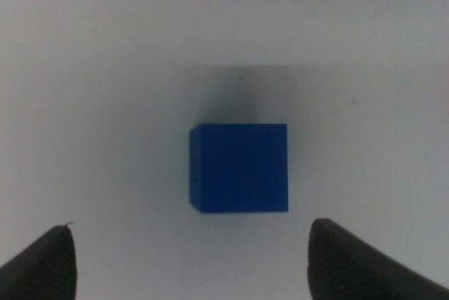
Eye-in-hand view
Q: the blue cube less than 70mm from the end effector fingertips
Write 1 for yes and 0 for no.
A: 0
